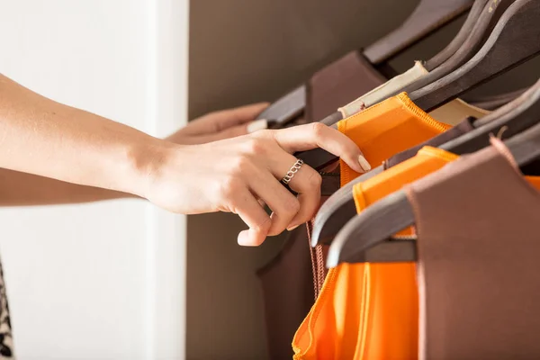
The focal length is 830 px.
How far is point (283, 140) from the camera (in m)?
0.684
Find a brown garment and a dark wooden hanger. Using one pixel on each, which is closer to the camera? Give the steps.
Brown garment: pixel (340, 85), depth: about 90.1 cm
Dark wooden hanger: pixel (457, 146), depth: about 60.7 cm
Comparison: 60.7 < 90.1
Answer: dark wooden hanger
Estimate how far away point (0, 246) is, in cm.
114.3
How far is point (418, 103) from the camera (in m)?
0.722
